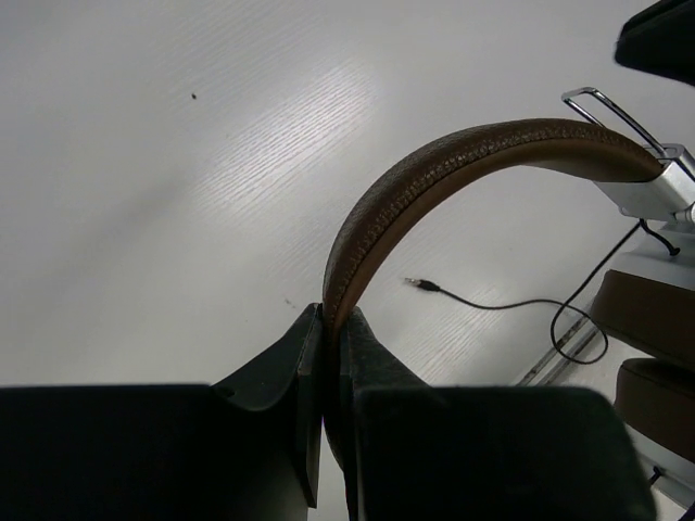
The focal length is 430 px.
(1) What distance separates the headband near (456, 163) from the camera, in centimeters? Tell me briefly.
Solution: The headband near (456, 163) sits 11.5 cm from the camera.
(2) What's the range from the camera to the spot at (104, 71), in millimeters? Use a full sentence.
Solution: Seen from the camera, the spot at (104, 71) lies at a depth of 339 mm.
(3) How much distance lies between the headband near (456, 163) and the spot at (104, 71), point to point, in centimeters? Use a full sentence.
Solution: A string stretched from the headband near (456, 163) to the spot at (104, 71) would measure 34.4 cm.
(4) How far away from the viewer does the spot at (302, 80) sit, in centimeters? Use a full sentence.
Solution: From where the picture was taken, the spot at (302, 80) is about 37.4 cm away.
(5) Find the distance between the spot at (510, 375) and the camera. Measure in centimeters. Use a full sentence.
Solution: In this image, the depth of the spot at (510, 375) is roughly 39.5 cm.
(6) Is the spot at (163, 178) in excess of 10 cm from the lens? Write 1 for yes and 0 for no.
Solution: 1
